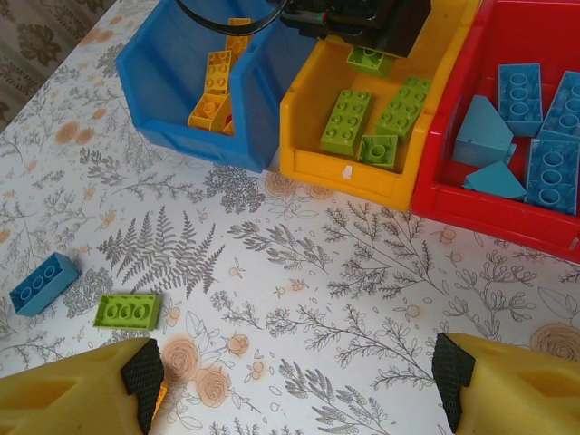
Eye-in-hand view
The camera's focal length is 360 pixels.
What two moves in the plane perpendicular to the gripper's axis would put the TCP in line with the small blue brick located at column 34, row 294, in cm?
It's 27.1 cm to the left and 15.8 cm down in the gripper's frame.
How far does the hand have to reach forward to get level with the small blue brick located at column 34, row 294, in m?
About 0.233 m, forward only.
